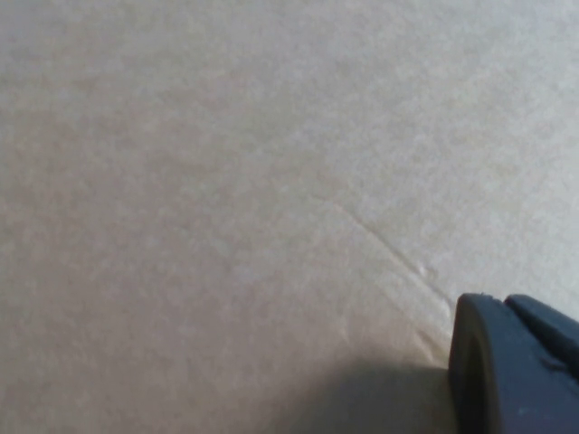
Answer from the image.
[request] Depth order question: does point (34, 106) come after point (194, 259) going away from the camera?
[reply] Yep
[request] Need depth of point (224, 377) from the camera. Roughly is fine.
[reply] Roughly 15 cm from the viewpoint.
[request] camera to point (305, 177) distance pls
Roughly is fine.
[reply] Approximately 20 cm.
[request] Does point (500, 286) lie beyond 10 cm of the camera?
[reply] Yep
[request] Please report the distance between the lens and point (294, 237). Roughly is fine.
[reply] Somewhere near 18 cm.
